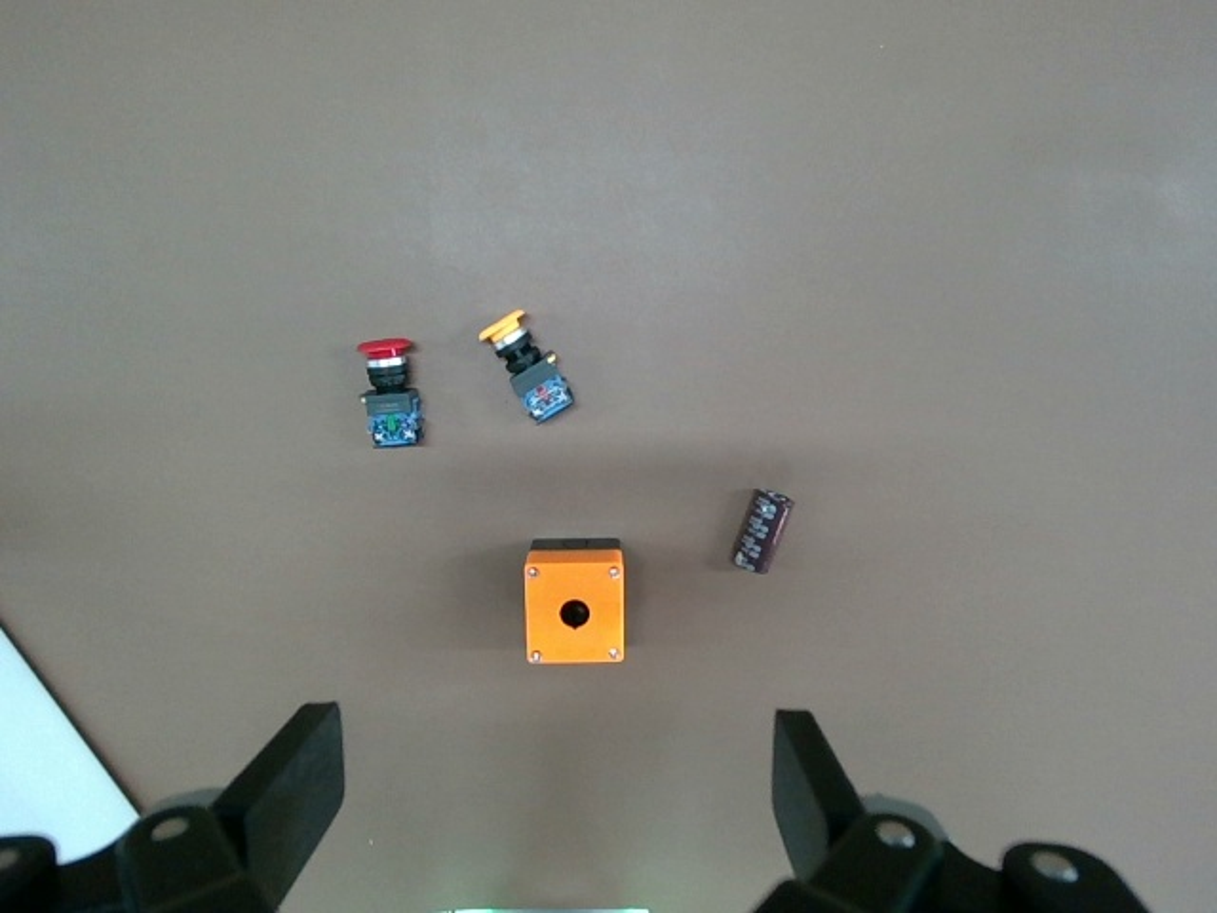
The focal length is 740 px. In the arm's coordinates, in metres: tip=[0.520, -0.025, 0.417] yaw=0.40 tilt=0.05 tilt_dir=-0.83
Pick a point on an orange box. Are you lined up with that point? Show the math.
Orange box: pixel (573, 575)
Going straight down, the gripper lands at: (585, 450)
Error right in the picture ~ -0.010 m
Error up in the picture ~ -0.083 m
Picture right, in the arm's axes = (cos(yaw), sin(yaw)) = (cos(0.40), sin(0.40)) = (0.921, 0.389)
Picture up, in the arm's axes = (-sin(yaw), cos(yaw)) = (-0.389, 0.921)
Move = error right * picture right + error up * picture up = -0.010 * (0.921, 0.389) + (-0.083) * (-0.389, 0.921) = (0.023, -0.080) m
Target = tip + move = (0.520, -0.025) + (0.023, -0.080) = (0.543, -0.105) m
Length of the move = sqrt(0.023**2 + (-0.080)**2) = 0.083 m
Lined up (within 0.02 m)? 0.083 >= 0.02, so no
